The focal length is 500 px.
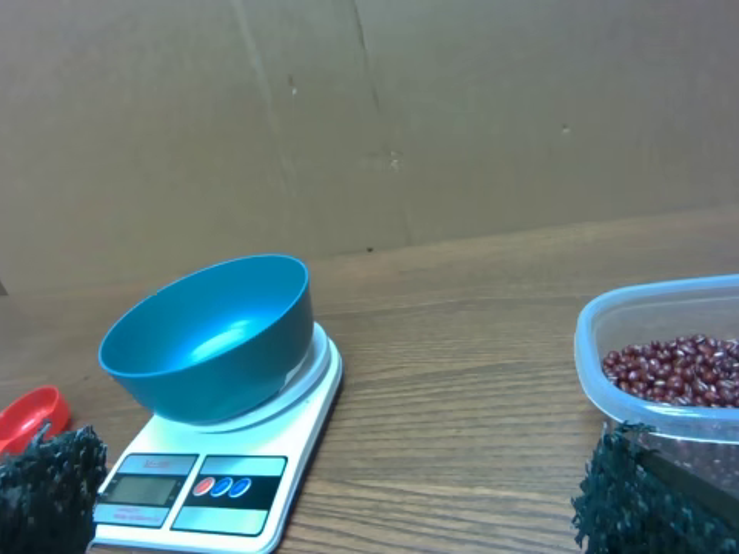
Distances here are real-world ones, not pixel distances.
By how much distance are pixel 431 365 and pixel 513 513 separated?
152 mm

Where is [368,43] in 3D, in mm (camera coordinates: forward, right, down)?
(539, -1, -253)

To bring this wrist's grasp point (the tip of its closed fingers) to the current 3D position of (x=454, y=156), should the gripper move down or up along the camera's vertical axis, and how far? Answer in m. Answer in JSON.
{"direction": "up", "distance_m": 0.174}

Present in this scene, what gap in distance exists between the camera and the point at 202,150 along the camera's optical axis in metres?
0.655

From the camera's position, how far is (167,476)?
0.347 meters

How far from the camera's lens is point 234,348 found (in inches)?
12.38

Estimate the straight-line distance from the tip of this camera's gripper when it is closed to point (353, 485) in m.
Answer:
0.253

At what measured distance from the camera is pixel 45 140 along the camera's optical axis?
713mm

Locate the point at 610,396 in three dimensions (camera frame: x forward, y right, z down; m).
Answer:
(0.245, 0.116, 0.057)

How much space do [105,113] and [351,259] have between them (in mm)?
392

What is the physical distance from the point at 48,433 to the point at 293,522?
11.15 inches

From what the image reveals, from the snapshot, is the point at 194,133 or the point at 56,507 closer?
the point at 56,507

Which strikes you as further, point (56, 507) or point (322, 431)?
point (322, 431)

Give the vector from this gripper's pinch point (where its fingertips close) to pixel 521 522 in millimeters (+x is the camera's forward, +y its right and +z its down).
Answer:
(181, 87, 100)

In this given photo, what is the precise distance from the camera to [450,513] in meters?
0.291

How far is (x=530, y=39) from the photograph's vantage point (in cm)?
50.1

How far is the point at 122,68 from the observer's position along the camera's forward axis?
0.623 metres

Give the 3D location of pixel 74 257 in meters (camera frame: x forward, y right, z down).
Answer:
(0.824, -0.499, -0.033)

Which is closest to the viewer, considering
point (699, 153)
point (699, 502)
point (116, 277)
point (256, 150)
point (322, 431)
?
point (699, 502)

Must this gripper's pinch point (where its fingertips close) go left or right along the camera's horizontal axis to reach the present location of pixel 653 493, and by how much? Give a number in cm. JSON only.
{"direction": "right", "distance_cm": 4.7}

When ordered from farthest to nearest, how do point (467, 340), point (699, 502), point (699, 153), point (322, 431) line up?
1. point (699, 153)
2. point (467, 340)
3. point (322, 431)
4. point (699, 502)

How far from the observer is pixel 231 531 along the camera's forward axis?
29.8cm

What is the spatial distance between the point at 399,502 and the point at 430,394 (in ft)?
0.318

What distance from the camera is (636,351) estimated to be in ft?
1.023

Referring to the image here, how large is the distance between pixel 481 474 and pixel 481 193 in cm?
36.4

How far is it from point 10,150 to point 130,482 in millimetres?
642

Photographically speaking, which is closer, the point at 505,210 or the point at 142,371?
the point at 142,371
